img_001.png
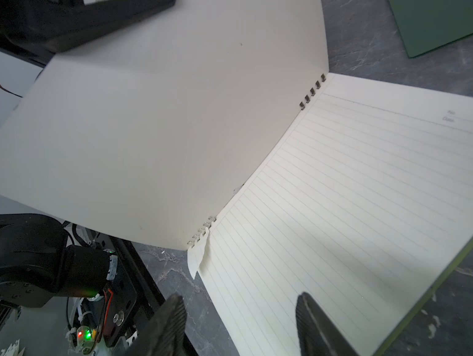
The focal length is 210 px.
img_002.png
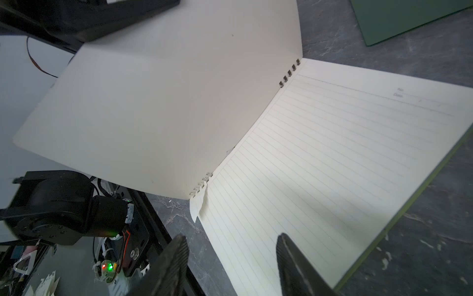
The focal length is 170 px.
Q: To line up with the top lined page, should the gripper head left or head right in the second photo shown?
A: right
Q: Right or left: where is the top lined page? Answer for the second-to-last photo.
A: right
